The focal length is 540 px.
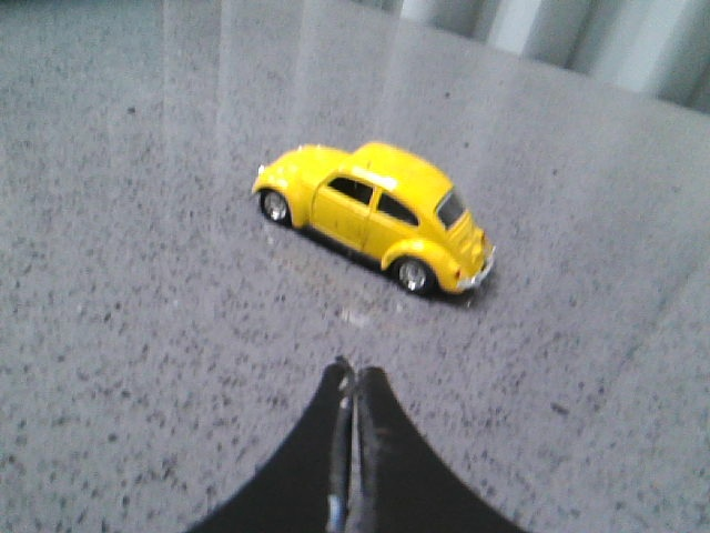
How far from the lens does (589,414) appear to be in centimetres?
19.0

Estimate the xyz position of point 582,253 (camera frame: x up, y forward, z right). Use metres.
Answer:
(0.001, 0.279, 0.114)

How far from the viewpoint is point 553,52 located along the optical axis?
0.60 metres

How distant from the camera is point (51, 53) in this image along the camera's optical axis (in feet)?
1.11

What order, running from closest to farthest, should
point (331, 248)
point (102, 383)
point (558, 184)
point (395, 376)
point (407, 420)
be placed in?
1. point (407, 420)
2. point (102, 383)
3. point (395, 376)
4. point (331, 248)
5. point (558, 184)

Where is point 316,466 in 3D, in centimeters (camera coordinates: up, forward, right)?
(-2.9, 7.5, -0.6)

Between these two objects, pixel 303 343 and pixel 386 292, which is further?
pixel 386 292

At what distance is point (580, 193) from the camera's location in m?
0.34

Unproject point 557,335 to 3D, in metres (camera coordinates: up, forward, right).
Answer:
(-0.033, 0.221, 0.080)

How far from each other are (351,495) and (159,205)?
17.8 cm

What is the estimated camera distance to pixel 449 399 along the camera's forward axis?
18.2 cm

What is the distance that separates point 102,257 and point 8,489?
0.299ft

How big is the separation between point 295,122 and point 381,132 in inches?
2.21

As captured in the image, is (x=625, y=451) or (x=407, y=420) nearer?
(x=407, y=420)

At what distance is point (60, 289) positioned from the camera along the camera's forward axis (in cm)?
18.6

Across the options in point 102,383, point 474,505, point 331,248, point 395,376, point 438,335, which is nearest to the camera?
point 474,505

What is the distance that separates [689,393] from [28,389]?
0.23m

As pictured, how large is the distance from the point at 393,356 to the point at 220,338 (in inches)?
2.37

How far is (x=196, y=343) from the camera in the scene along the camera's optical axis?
0.18m

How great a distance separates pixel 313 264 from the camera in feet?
0.74

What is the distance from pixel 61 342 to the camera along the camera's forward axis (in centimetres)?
16.9

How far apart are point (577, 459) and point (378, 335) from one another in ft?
0.25

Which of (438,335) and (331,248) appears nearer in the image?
(438,335)
